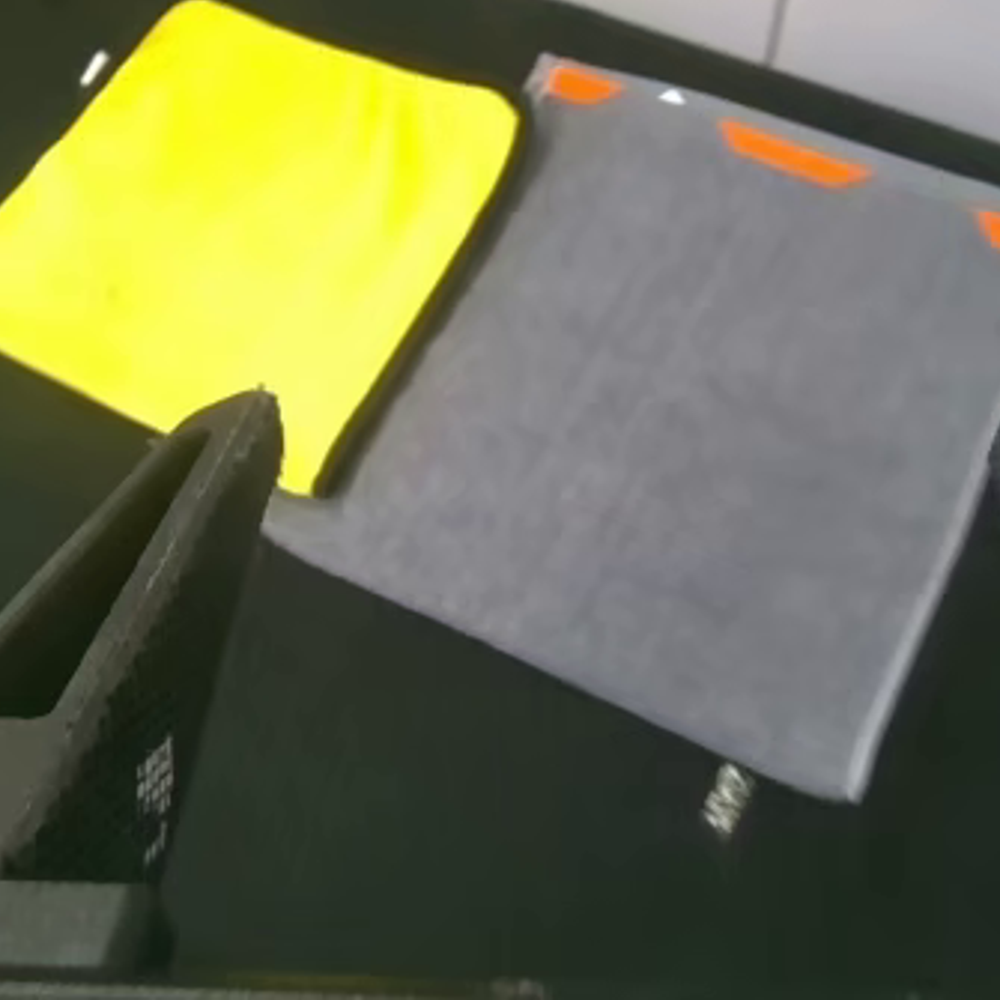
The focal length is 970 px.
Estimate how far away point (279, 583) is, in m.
0.491
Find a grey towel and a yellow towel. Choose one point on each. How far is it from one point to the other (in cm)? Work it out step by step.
Grey towel: at (664, 491), depth ≈ 49.3 cm
Yellow towel: at (213, 255), depth ≈ 57.1 cm
Difference in the image plane ≈ 29.1 cm
Depth difference = 57.1 − 49.3 = 7.8 cm
Distance = √(difference in the image plane² + depth difference²) = √(29.1² + 7.8²) = 30.1 cm
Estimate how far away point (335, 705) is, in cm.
46.4
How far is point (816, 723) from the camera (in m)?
0.444
